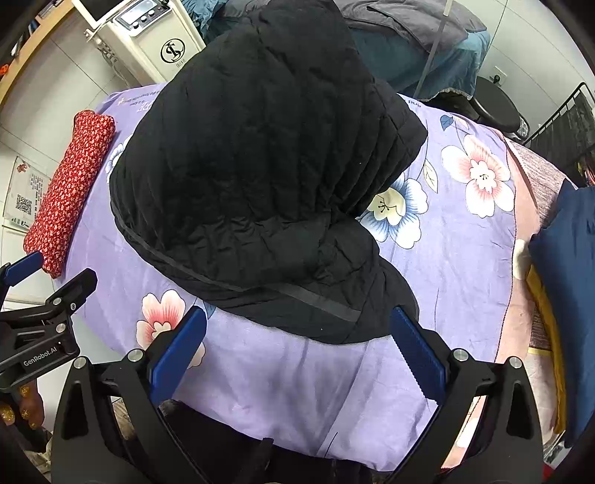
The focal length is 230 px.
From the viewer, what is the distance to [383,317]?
0.241m

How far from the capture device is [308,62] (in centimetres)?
11.0

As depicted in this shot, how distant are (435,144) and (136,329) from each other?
63.6cm

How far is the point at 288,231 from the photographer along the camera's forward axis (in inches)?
8.62

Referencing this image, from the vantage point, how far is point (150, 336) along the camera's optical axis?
320 millimetres

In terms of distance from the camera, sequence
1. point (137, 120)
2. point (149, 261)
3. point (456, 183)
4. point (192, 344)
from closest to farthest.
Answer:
1. point (192, 344)
2. point (149, 261)
3. point (456, 183)
4. point (137, 120)

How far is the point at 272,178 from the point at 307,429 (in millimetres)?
339

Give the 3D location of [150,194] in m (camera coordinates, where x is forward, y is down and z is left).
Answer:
(0.146, -0.036, 0.111)

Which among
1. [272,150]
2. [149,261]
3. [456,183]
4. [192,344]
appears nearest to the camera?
[192,344]

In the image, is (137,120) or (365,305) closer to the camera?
(365,305)

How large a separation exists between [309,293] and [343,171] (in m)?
0.148

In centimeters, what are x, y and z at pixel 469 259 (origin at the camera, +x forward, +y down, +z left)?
(27.5, 2.7, -26.5)

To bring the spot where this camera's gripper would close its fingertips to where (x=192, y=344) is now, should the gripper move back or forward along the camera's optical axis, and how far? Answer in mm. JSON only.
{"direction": "back", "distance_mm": 40}

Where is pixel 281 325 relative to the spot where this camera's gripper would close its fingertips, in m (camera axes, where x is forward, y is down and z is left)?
(0.142, 0.067, 0.019)

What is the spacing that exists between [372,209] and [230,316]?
258 mm

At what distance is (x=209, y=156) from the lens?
0.136 m

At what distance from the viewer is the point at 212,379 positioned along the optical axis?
29.1 cm

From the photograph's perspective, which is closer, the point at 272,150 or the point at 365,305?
the point at 272,150

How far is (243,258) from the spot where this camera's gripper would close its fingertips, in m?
0.095

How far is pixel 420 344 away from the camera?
74mm

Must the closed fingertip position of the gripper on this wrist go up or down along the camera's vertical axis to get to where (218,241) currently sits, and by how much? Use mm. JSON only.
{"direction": "up", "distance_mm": 36}

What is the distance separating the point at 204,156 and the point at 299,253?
0.125m

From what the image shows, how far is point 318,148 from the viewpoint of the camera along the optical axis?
16.2 cm

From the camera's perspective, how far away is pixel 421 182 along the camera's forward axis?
0.313 m

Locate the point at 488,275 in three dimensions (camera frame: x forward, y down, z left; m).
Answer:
(0.262, 0.053, -0.301)

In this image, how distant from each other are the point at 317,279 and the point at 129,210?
0.215 metres

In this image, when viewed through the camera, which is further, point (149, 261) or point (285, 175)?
point (149, 261)
